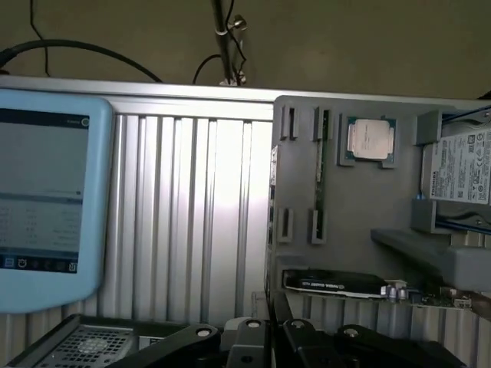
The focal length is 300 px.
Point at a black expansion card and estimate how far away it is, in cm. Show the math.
Position in the image: (337, 284)
Endpoints: (282, 278), (471, 297)
Apparent span = √((471 - 282)² + (297 - 278)²) = 190 px
Real span ≈ 16.2 cm
Distance from the camera = focal length × real span / apparent span = 300 × 16.2 / 190 = 25.6 cm
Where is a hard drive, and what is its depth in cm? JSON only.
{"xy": [461, 165], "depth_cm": 27.2}
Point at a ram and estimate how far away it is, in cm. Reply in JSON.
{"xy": [320, 165], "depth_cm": 32.8}
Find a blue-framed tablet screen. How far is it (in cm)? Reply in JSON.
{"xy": [47, 198], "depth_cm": 31.0}
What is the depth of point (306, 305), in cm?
34.8
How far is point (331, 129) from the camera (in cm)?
32.0
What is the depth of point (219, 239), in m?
0.345
